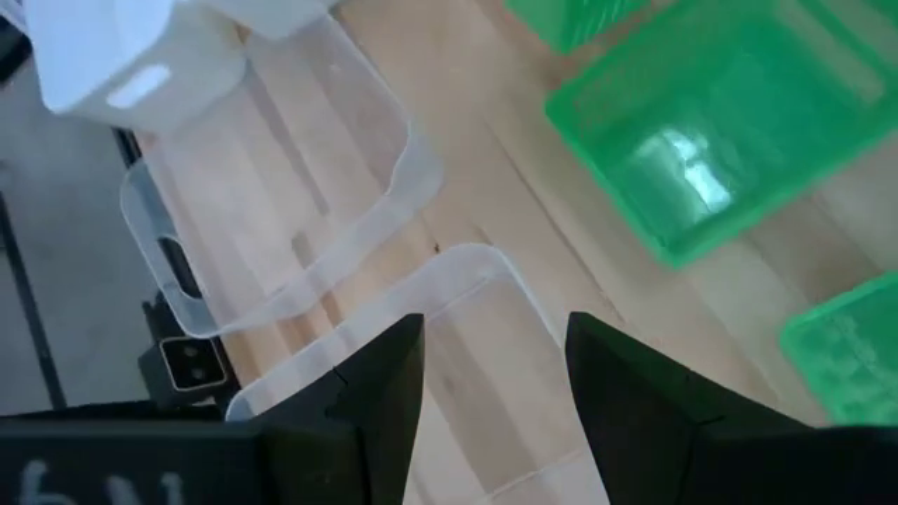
Question: Which vertical adjustment, up or down in the camera picture, aims the jaws straight at the green basket at 721,111?
Answer: Up

Question: What lateral offset do the fingertips have to make up to be aligned with the green basket at 721,111? A rough figure will do.
Answer: 148 millimetres right

Question: What's the along-axis gap between the gripper tips and the green basket at 721,111? A rough figure will do.
Answer: Approximately 190 millimetres

